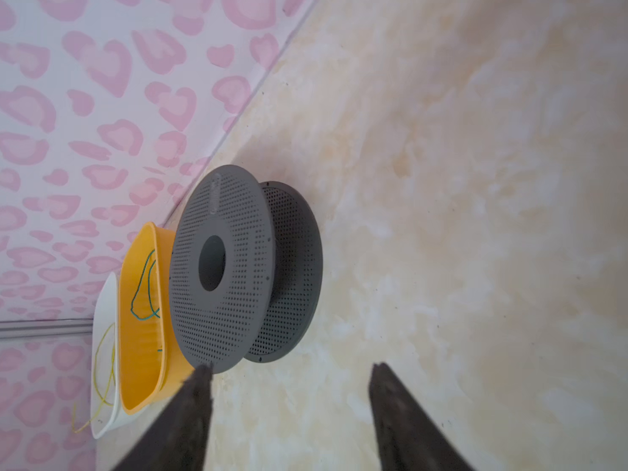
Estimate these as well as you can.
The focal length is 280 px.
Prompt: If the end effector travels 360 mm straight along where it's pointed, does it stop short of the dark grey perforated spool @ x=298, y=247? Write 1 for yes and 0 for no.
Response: 0

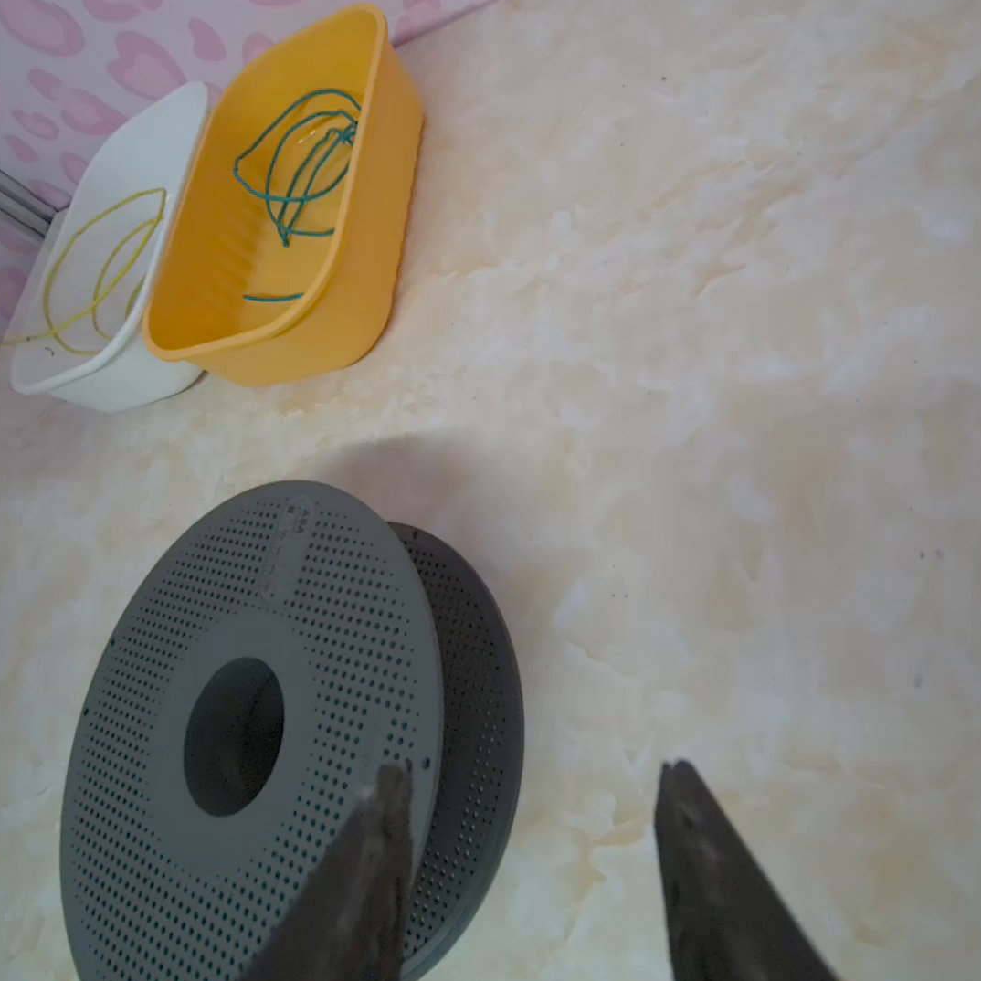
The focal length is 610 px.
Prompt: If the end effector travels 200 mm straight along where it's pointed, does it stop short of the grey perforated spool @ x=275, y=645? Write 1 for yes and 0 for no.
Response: 0

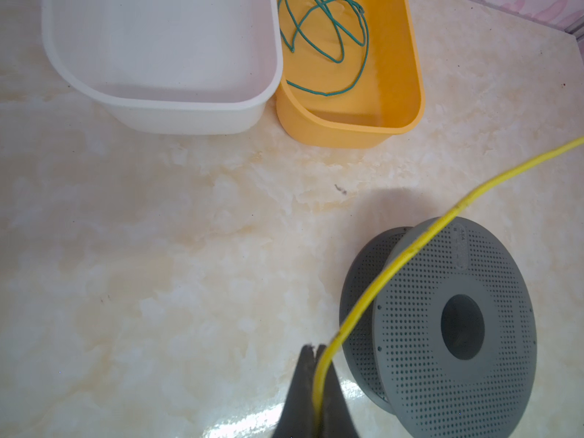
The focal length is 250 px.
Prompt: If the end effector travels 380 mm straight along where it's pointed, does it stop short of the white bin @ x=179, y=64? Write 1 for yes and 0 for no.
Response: 0

